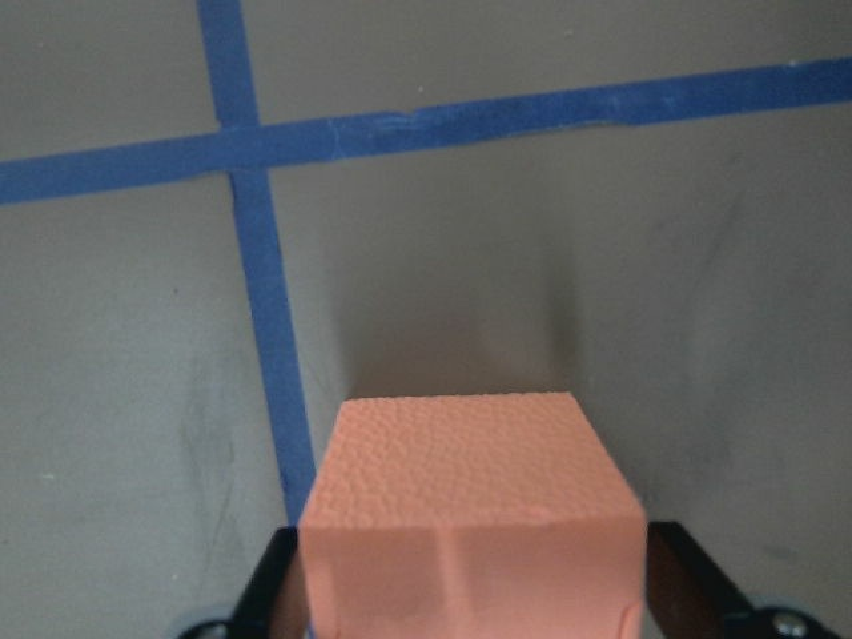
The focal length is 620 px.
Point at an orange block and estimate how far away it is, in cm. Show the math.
Pixel: (466, 518)
Endpoints: (304, 515), (643, 515)
Span in the image = 643 - 304 = 339 px
Actual span ≈ 6.0 cm
Distance = focal length · actual span / span in the image = 620 · 6.0 / 339 = 11.0 cm
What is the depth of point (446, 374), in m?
0.16
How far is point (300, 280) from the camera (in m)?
0.16
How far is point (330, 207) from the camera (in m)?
0.15
